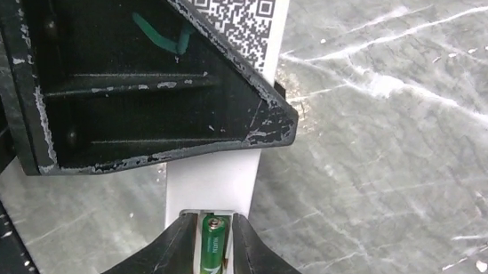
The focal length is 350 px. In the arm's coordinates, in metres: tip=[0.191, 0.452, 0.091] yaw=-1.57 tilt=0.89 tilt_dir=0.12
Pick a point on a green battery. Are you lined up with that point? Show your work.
Green battery: pixel (214, 225)
Spot straight below the gripper: (212, 221)
Gap right in the image ≈ 0.001 m
Gap up in the image ≈ -0.001 m
Image right, in the arm's axes = (cos(yaw), sin(yaw)) = (cos(-1.57), sin(-1.57)) = (0.001, -1.000)
Image up, in the arm's axes = (-sin(yaw), cos(yaw)) = (1.000, 0.001)
Move = gap right * image right + gap up * image up = 0.001 * (0.001, -1.000) + (-0.001) * (1.000, 0.001) = (-0.001, -0.001) m
Goal = tip + move = (0.191, 0.452) + (-0.001, -0.001) = (0.190, 0.451) m
Distance to move = sqrt((-0.001)^2 + (-0.001)^2) = 0.001 m
Lined up (within 0.02 m)? 0.001 < 0.02, so yes
